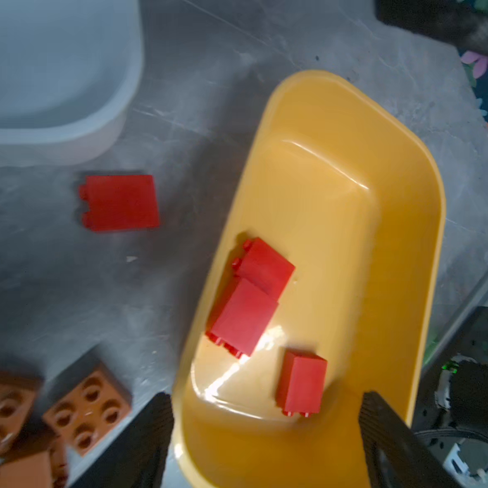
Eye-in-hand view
Toward which side of the frame must the white tub at (13, 78) be moved to get to the yellow tub at (341, 193)? Say left or right.
=> Right
Which way in the image should the gripper move, vertically, to back off from the yellow tub at (341, 193)? Reply with up or down.
=> Down
Is the white tub at (13, 78) farther from the camera than the yellow tub at (341, 193)? Answer farther if so, closer if not.
=> Closer
Say whether the yellow tub at (341, 193) appears up or down from the white tub at (13, 78) in the image.
=> Down
